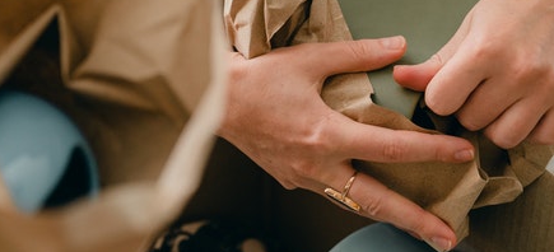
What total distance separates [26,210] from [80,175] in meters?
0.04

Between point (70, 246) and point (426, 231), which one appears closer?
point (70, 246)

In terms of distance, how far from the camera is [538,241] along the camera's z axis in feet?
2.09

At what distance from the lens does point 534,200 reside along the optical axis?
632mm

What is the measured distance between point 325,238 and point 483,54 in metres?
0.37

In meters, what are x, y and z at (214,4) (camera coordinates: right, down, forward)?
(-0.02, -0.05, 0.33)

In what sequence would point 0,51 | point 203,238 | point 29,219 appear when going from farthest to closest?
1. point 203,238
2. point 0,51
3. point 29,219

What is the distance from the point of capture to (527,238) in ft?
2.12

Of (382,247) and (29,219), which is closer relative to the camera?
(29,219)

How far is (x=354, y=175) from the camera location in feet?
1.97

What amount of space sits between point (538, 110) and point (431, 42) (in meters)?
0.09

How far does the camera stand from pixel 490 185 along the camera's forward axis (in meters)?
0.59

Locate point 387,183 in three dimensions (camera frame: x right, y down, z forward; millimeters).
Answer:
(79, 42, 600)

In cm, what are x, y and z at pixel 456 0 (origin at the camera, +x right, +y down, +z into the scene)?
(13, -9, 61)

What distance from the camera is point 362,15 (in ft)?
2.03

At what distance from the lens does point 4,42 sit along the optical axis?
40cm

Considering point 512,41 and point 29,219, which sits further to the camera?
point 512,41

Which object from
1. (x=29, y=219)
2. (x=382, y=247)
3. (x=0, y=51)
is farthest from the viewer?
(x=382, y=247)

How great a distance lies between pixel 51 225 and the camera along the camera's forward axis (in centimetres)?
25

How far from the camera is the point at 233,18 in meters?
0.60

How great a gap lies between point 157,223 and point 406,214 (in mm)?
349

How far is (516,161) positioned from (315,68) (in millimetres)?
162

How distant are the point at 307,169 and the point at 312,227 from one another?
27cm
